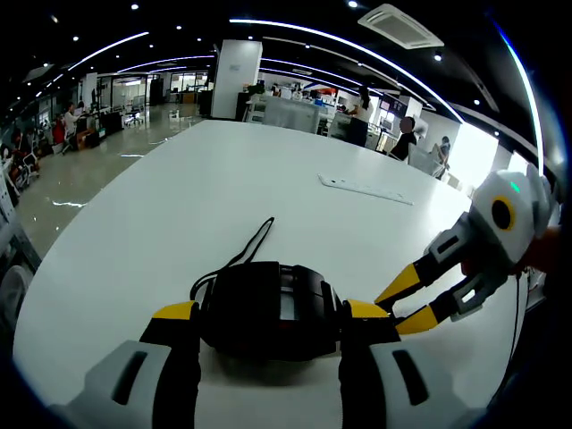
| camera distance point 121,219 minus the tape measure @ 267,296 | 4.8 inches |
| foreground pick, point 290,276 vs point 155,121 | point 290,276 |
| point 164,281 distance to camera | 6.2 inches |
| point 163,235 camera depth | 8.0 inches |
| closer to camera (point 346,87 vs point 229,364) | point 229,364 |
